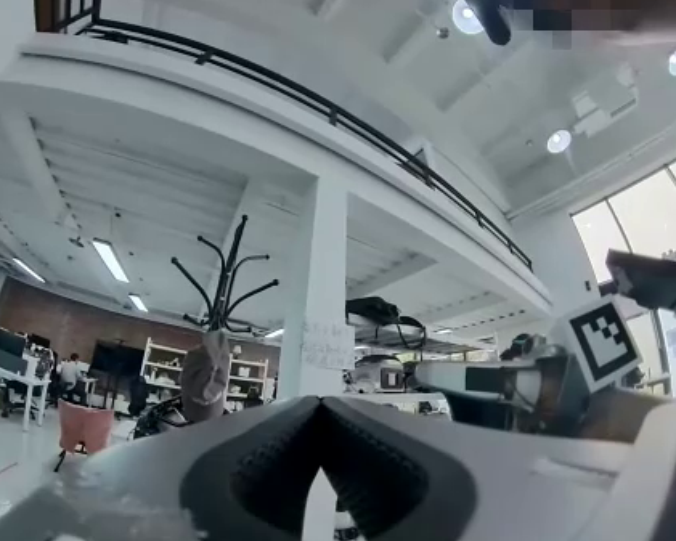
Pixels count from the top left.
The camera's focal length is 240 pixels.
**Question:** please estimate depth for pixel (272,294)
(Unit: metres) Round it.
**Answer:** About 3.38 metres

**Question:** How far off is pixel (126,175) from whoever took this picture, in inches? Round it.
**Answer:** About 60 inches

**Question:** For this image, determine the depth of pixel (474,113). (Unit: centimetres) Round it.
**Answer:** About 364 centimetres

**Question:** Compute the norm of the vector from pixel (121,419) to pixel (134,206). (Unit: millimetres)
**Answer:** About 4209 millimetres

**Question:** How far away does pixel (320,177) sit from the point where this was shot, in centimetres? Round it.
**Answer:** About 140 centimetres

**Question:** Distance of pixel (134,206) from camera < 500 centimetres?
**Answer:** Yes

